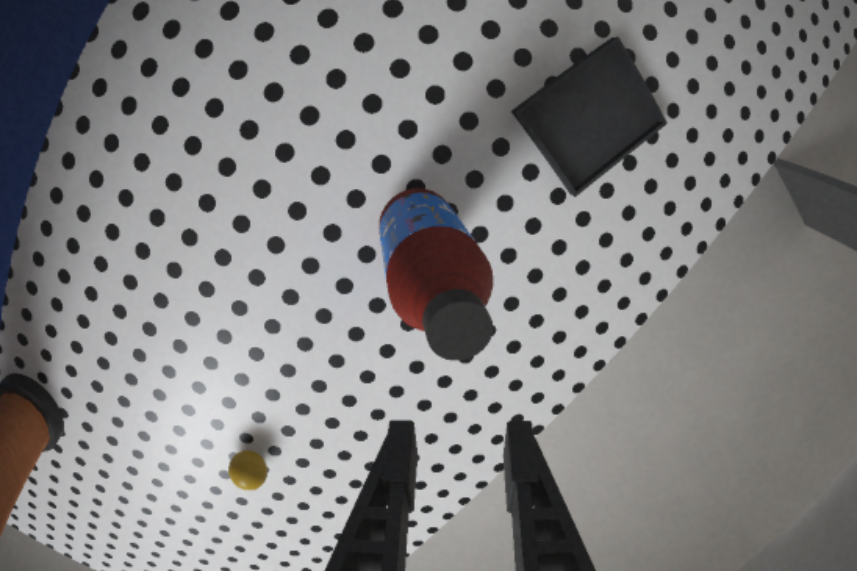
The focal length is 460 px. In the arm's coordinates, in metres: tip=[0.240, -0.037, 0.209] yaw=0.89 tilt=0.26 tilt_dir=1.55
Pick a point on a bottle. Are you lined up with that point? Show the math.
Bottle: pixel (437, 274)
Going straight down, the gripper lands at: (413, 278)
Error right in the picture ≈ 0.010 m
Error up in the picture ≈ 0.005 m
Picture right, in the arm's axes = (cos(yaw), sin(yaw)) = (cos(0.89), sin(0.89)) = (0.629, 0.777)
Picture up, in the arm's axes = (-sin(yaw), cos(yaw)) = (-0.777, 0.629)
Move = error right × picture right + error up × picture up = 0.010 × (0.629, 0.777) + 0.005 × (-0.777, 0.629) = (0.002, 0.011) m
New position = tip + move = (0.240, -0.037) + (0.002, 0.011) = (0.242, -0.026) m
Distance to move = √(0.002² + 0.011²) = 0.011 m
Lined up (within 0.02 m)? 0.011 < 0.02, so yes
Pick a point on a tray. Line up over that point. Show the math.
Tray: pixel (591, 116)
Going straight down, the gripper lands at: (413, 278)
Error right in the picture ≈ 0.151 m
Error up in the picture ≈ 0.072 m
Picture right, in the arm's axes = (cos(yaw), sin(yaw)) = (cos(0.89), sin(0.89)) = (0.629, 0.777)
Picture up, in the arm's axes = (-sin(yaw), cos(yaw)) = (-0.777, 0.629)
Move = error right × picture right + error up × picture up = 0.151 × (0.629, 0.777) + 0.072 × (-0.777, 0.629) = (0.039, 0.163) m
New position = tip + move = (0.240, -0.037) + (0.039, 0.163) = (0.279, 0.126) m
Distance to move = √(0.039² + 0.163²) = 0.168 m
Lined up before the move (within 0.02 m)? 0.168 ≥ 0.02, so no
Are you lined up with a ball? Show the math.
Ball: pixel (247, 470)
Going straight down, the gripper lands at: (413, 278)
Error right in the picture ≈ -0.155 m
Error up in the picture ≈ -0.213 m
Picture right, in the arm's axes = (cos(yaw), sin(yaw)) = (cos(0.89), sin(0.89)) = (0.629, 0.777)
Picture up, in the arm's axes = (-sin(yaw), cos(yaw)) = (-0.777, 0.629)
Move = error right × picture right + error up × picture up = -0.155 × (0.629, 0.777) + (-0.213) × (-0.777, 0.629) = (0.068, -0.254) m
New position = tip + move = (0.240, -0.037) + (0.068, -0.254) = (0.308, -0.291) m
Distance to move = √(0.068² + (-0.254)²) = 0.263 m
Lined up (within 0.02 m)? 0.263 ≥ 0.02, so no
